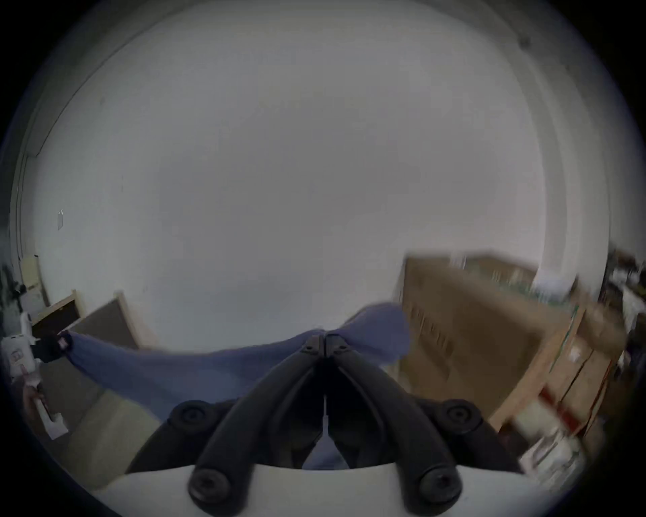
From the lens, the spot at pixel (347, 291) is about 75.5 centimeters away.
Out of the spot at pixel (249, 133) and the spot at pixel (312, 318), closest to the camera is the spot at pixel (249, 133).
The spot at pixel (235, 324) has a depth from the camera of 76.8 centimeters.
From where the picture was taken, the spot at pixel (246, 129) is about 58.7 centimeters away.
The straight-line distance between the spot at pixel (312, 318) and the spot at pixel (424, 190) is 70.9 centimeters.
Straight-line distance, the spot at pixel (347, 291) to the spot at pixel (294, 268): 22.8 centimeters.
